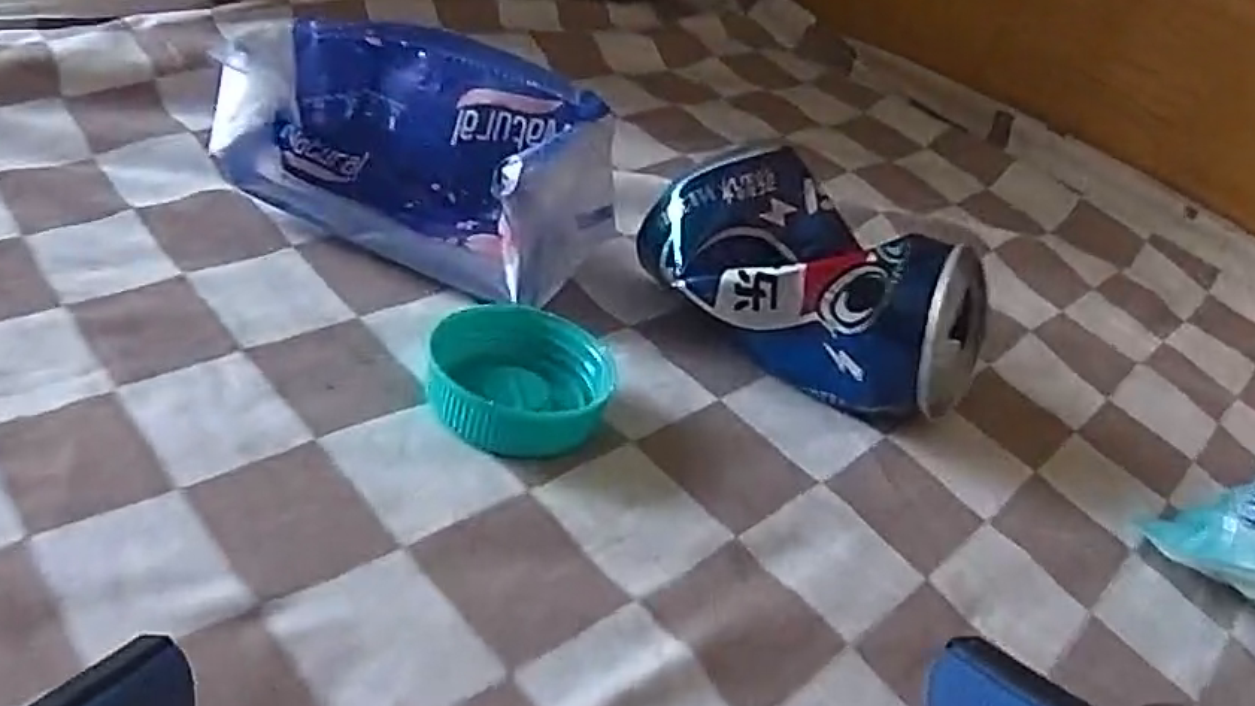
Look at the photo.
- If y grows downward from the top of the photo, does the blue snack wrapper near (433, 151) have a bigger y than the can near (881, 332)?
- no
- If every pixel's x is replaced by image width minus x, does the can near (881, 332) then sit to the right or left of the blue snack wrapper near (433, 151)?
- left
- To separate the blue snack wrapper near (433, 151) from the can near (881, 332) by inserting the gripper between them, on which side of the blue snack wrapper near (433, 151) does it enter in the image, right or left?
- right
